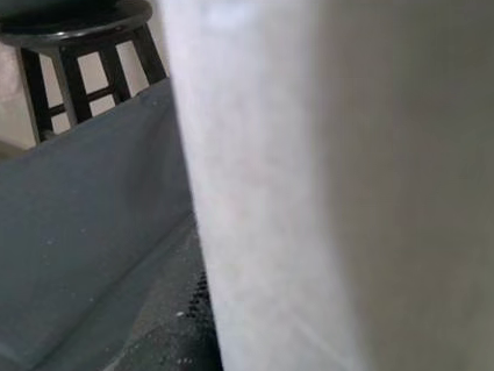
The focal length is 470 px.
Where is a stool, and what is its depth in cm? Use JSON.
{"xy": [64, 41], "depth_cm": 80.1}
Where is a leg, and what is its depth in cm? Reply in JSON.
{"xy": [144, 43], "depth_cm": 89.9}
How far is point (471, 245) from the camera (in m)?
0.052
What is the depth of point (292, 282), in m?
0.058
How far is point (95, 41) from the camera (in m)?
0.835
